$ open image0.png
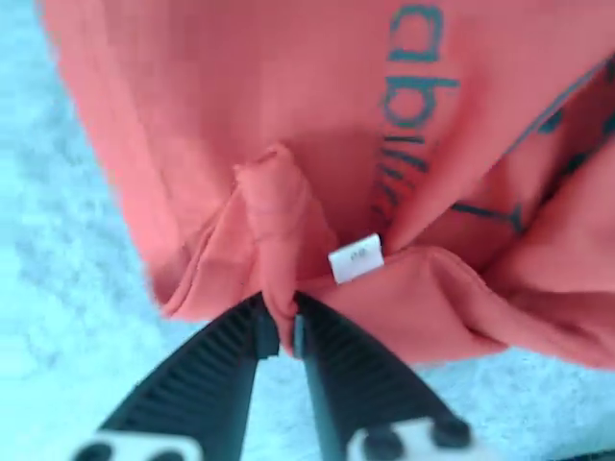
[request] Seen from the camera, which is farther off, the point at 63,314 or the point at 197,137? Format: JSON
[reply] {"answer": "point at 63,314"}
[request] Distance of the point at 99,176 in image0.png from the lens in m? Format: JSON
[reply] {"answer_m": 0.134}
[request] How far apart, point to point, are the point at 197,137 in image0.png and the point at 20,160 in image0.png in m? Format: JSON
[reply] {"answer_m": 0.057}
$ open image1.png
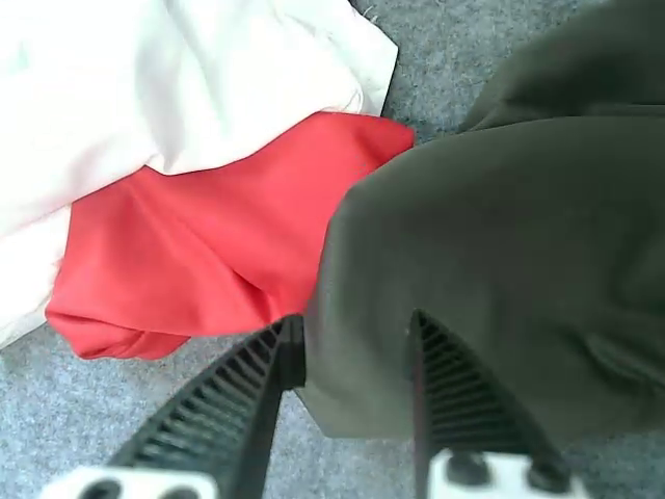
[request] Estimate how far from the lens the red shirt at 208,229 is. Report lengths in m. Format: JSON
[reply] {"answer_m": 0.216}
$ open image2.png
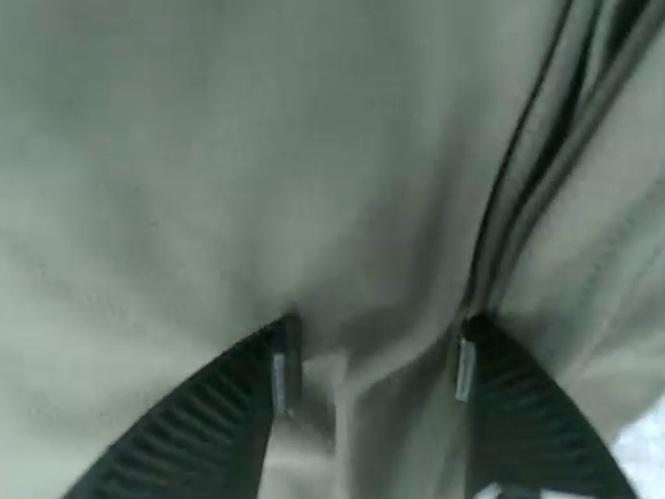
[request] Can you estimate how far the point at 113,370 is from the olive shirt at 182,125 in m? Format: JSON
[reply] {"answer_m": 0.065}
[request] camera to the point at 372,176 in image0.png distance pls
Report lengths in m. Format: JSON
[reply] {"answer_m": 0.128}
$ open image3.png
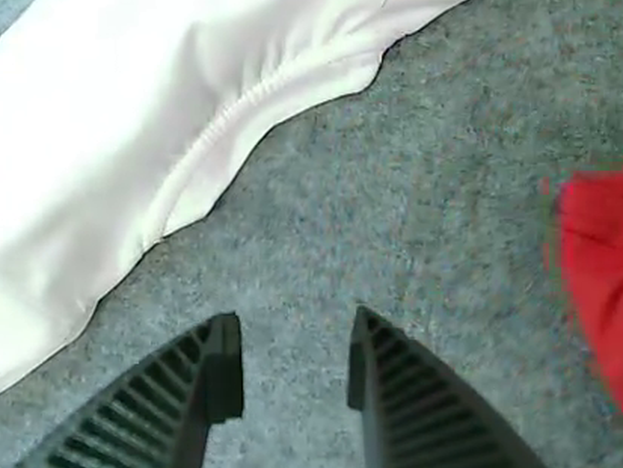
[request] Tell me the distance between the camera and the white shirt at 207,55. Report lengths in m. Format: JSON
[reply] {"answer_m": 0.278}
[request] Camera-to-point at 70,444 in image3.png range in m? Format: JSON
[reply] {"answer_m": 0.095}
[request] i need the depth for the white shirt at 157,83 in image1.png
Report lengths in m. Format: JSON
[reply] {"answer_m": 0.192}
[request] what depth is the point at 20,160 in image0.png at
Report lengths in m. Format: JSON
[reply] {"answer_m": 0.130}
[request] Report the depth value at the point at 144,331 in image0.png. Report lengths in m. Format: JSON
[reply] {"answer_m": 0.176}
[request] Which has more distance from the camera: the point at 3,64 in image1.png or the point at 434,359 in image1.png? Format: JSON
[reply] {"answer": "point at 3,64 in image1.png"}
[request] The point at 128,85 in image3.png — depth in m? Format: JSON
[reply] {"answer_m": 0.265}
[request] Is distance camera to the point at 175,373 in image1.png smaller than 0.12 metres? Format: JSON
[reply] {"answer": false}
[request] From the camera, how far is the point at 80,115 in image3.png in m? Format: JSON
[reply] {"answer_m": 0.265}
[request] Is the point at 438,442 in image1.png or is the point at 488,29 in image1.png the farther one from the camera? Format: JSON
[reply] {"answer": "point at 488,29 in image1.png"}
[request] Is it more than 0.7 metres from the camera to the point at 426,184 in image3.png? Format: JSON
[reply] {"answer": false}
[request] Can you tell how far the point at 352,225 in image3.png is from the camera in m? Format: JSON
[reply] {"answer_m": 0.307}
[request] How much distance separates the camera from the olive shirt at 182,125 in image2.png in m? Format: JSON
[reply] {"answer_m": 0.114}
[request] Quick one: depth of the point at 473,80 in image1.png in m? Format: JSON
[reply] {"answer_m": 0.239}
